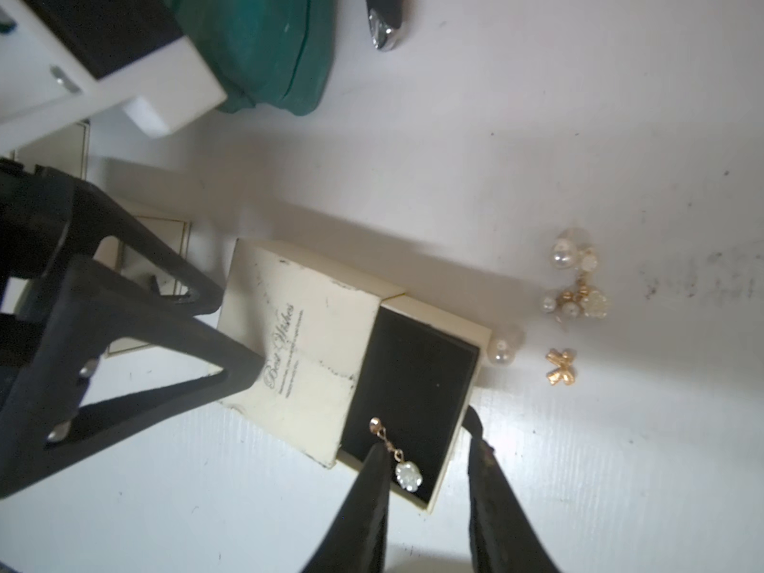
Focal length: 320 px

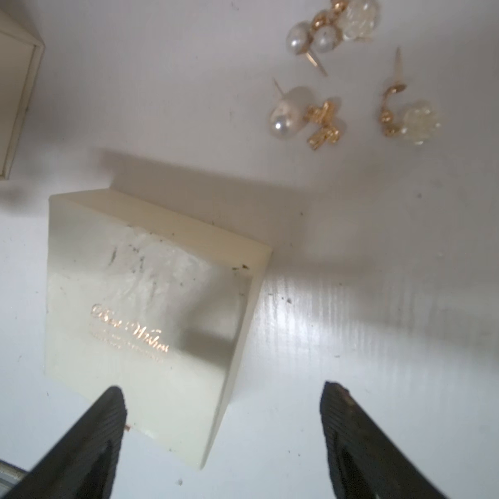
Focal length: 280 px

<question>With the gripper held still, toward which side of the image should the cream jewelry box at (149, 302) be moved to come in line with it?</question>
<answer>right</answer>
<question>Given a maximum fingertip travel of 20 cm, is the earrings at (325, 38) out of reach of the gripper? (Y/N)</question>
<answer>N</answer>
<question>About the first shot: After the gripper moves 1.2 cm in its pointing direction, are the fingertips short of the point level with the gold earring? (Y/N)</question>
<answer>Y</answer>
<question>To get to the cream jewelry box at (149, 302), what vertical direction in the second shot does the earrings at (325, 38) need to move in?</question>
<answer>down</answer>
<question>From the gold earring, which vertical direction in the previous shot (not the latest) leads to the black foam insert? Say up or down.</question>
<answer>up</answer>
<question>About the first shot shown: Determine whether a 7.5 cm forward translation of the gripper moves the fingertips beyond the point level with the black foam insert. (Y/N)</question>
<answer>Y</answer>
